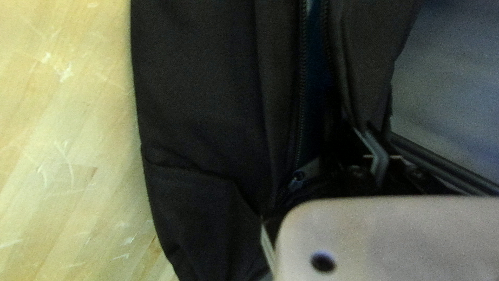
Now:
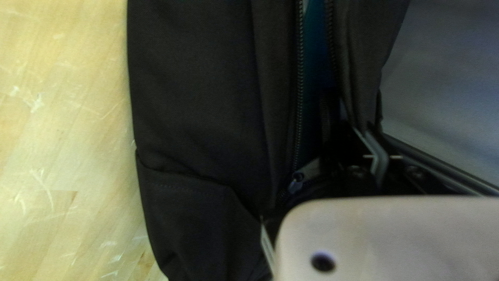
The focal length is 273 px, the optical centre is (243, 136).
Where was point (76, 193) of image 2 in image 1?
[95, 169]
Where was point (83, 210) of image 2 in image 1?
[101, 187]
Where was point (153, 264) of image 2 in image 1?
[162, 249]
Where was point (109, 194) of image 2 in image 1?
[126, 173]
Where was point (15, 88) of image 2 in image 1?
[47, 55]
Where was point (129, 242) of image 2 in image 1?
[142, 225]
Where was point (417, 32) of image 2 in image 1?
[428, 32]
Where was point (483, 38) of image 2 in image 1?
[494, 39]
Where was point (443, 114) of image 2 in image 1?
[451, 114]
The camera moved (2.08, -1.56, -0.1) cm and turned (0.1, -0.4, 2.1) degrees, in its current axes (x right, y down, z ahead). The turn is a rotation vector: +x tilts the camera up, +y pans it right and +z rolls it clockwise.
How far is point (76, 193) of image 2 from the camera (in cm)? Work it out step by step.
Same point in image 1: (95, 169)
Lens distortion: small
With the camera's turn undone = (95, 169) rotated by (-0.1, 0.4, -2.1) degrees = (99, 175)
Shift in x = 99 - 76 = 23 px
Pixels from centre = 99 - 243 = -144 px
Depth = (focal length * move right - pixels from centre * move ahead) / shift = (273 * 2.08 - (-144) * (-0.1)) / 23 = (567.84 - 14.4) / 23 = 553.44 / 23 = 24.1 cm
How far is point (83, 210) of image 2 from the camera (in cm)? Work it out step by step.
Same point in image 1: (101, 187)
Lens distortion: small
With the camera's turn undone = (101, 187) rotated by (-0.1, 0.4, -2.1) degrees = (105, 192)
Shift in x = 105 - 83 = 22 px
Pixels from centre = 105 - 243 = -138 px
Depth = (focal length * move right - pixels from centre * move ahead) / shift = (273 * 2.08 - (-138) * (-0.1)) / 22 = (567.84 - 13.8) / 22 = 554.04 / 22 = 25.2 cm
